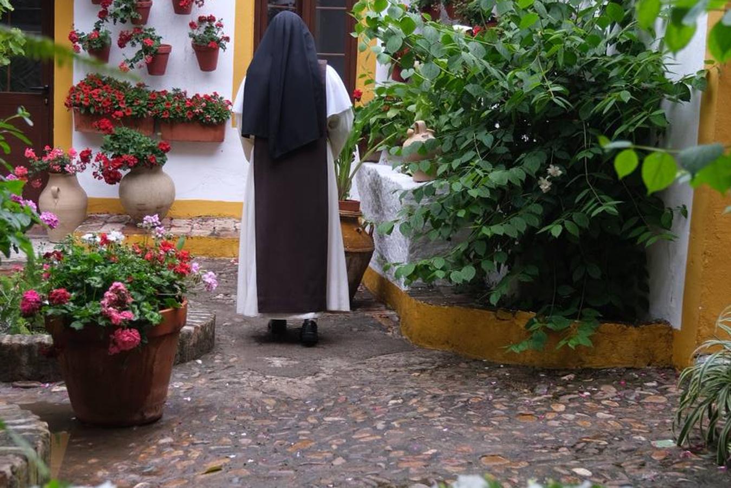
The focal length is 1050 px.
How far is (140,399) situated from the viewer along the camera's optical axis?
4.25 metres

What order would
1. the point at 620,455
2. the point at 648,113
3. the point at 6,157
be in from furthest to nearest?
1. the point at 6,157
2. the point at 648,113
3. the point at 620,455

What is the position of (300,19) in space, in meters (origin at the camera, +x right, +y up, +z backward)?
(-0.36, 1.25, -5.84)

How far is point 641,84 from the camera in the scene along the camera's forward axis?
16.3ft

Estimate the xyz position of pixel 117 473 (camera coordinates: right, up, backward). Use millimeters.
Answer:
(-881, -813, -3727)

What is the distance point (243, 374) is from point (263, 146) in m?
1.38

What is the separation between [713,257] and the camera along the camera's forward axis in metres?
4.83

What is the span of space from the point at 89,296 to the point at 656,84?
9.00ft

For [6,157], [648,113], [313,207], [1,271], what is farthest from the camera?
[6,157]

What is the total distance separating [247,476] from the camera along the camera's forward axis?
146 inches

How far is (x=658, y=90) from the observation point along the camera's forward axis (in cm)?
495

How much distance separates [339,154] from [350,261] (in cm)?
69

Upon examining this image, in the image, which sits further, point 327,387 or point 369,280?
point 369,280

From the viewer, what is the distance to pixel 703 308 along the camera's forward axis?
4.87m

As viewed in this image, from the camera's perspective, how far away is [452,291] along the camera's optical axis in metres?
6.12

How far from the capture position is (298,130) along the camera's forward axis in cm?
577

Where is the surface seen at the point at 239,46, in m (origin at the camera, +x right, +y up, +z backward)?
(-1.10, 1.72, -9.16)

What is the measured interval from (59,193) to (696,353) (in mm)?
5358

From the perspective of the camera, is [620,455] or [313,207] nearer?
[620,455]

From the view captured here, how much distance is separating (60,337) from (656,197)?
9.58 ft

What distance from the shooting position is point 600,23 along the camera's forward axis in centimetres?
492

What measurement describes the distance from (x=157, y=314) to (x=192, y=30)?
537 cm
